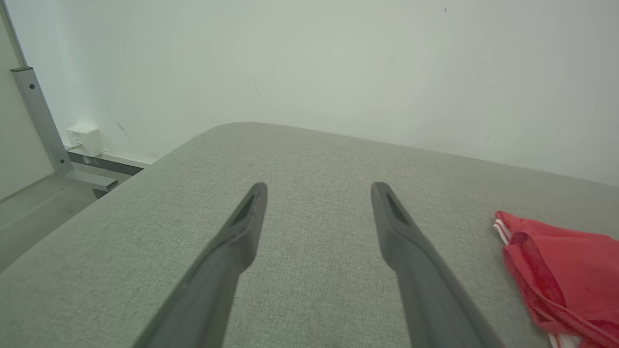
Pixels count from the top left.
<question>Okay, how far behind the point at (421,46) does the point at (155,47) sit?</question>
<answer>5.3 in</answer>
<question>How do the point at (409,198) and the point at (219,37) compare, which is closer to the camera?</question>
<answer>The point at (409,198)</answer>
<question>Can you tell how far the point at (79,330) is from the camera?</question>
<answer>6.9 in</answer>
